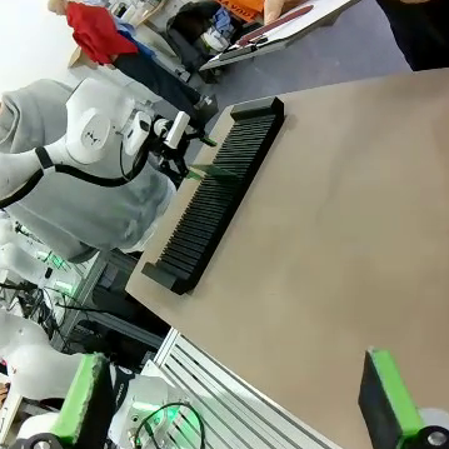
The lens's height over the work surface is nineteen inches.
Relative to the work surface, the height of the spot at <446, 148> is zero inches.
